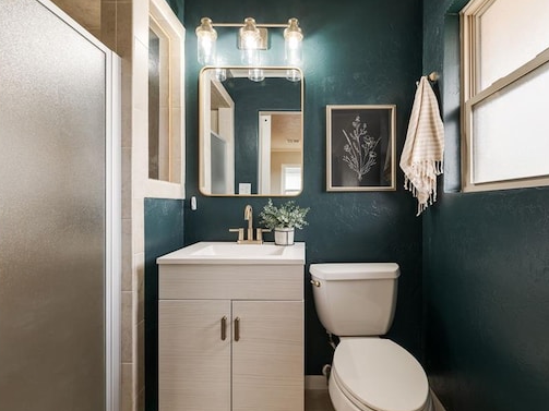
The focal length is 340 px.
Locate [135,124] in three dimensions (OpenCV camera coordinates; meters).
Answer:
(-0.58, -0.34, 1.48)

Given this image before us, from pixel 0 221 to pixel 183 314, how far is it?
0.78 meters

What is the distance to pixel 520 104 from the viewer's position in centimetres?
118

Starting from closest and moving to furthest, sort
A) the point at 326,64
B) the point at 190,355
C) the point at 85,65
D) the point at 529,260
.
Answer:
the point at 529,260 < the point at 85,65 < the point at 190,355 < the point at 326,64

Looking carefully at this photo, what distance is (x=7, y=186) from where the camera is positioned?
0.96 metres

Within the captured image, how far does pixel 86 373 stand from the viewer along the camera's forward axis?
129cm

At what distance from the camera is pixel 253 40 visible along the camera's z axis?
6.22ft

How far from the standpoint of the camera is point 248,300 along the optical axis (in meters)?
1.48

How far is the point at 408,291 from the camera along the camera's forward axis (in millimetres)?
1931

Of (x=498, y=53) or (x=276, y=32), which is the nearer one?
(x=498, y=53)

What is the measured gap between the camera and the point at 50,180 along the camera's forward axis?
3.63ft

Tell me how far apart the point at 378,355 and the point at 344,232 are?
2.46 ft

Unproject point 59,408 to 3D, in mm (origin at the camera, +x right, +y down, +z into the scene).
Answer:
(-682, 648, 1144)

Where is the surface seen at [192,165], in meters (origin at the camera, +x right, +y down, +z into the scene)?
(-0.48, -0.24, 2.06)

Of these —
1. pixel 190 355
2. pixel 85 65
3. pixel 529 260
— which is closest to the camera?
pixel 529 260

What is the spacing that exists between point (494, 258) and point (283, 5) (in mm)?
1746

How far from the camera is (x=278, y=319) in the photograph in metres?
1.47

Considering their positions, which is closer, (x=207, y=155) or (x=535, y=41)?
(x=535, y=41)

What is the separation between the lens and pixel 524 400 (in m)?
1.01

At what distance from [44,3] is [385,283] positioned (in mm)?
1714

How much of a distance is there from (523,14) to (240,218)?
1608 millimetres

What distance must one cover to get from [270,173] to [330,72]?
0.69m
